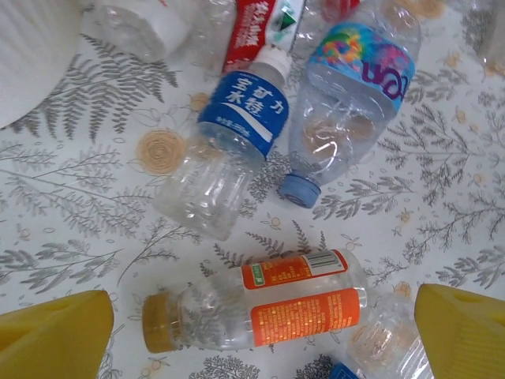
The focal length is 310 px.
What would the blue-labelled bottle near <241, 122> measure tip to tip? about 0.162 meters
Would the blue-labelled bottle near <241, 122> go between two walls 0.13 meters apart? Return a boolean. true
